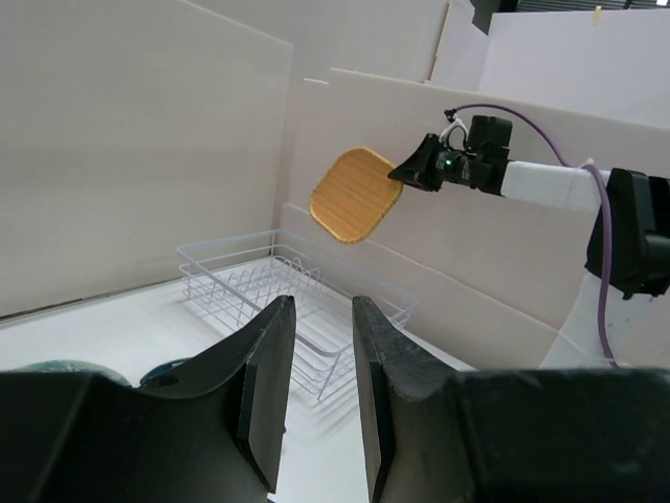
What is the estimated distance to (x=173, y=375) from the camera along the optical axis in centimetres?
7.7

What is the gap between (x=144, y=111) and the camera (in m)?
0.751

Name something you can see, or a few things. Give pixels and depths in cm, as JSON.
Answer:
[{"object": "raised plate", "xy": [356, 194], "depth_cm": 86.6}, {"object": "rack", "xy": [262, 278], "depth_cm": 101.9}]

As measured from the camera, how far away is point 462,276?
0.897 metres

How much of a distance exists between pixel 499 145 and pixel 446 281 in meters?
0.336

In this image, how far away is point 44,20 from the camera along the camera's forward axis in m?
0.585

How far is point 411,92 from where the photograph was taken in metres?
0.881

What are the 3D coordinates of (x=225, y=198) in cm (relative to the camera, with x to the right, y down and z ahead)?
(-27.1, -14.2, 98.5)

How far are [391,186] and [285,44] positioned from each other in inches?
17.61

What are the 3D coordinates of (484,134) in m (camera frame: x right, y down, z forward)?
(0.245, -0.205, 0.682)

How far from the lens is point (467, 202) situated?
858 millimetres

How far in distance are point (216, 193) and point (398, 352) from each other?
931 millimetres

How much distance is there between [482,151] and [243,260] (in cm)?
67.2

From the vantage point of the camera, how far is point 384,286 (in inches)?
39.65

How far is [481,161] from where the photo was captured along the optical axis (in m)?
0.659

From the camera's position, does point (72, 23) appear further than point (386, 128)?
No

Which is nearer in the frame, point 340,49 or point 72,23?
point 72,23

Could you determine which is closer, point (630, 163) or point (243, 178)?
point (630, 163)
